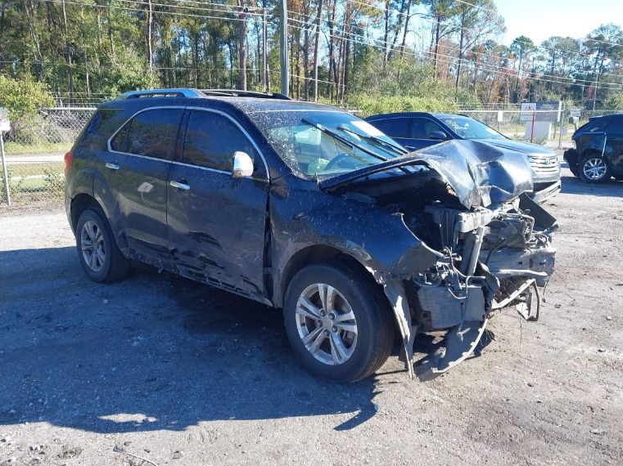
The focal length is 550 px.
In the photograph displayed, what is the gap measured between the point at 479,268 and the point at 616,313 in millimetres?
2431

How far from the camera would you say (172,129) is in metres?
5.09

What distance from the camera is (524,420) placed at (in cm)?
350

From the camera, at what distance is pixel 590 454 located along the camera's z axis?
3147 millimetres

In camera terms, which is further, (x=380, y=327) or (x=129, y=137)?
(x=129, y=137)

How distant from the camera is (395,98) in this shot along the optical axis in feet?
117

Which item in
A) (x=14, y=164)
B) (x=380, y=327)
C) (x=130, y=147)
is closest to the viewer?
(x=380, y=327)

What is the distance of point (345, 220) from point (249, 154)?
1.13 m

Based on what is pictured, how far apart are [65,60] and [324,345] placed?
166ft

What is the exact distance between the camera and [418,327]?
3660mm

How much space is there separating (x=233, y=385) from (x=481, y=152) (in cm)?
258

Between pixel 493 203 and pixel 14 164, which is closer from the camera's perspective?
pixel 493 203

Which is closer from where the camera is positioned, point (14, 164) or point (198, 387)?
point (198, 387)

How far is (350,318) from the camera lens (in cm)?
369

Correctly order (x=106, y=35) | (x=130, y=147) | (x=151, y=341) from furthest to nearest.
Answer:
(x=106, y=35)
(x=130, y=147)
(x=151, y=341)

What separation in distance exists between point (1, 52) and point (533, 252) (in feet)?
171

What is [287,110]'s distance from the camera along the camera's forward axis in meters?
4.89

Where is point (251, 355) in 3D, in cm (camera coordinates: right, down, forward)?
(-48, 98, 435)

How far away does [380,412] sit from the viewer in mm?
3577

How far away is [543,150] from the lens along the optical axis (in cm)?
1116

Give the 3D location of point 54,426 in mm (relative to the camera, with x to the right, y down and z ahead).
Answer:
(-1590, 1198, 3348)

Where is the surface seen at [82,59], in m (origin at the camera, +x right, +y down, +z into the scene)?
(-19.90, -15.10, 47.34)

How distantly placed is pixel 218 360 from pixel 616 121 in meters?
13.5
